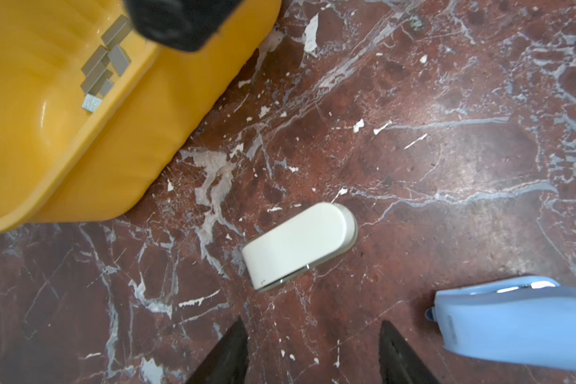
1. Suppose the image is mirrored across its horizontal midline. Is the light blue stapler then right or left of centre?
right
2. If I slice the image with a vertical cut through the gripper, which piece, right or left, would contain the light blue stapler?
right
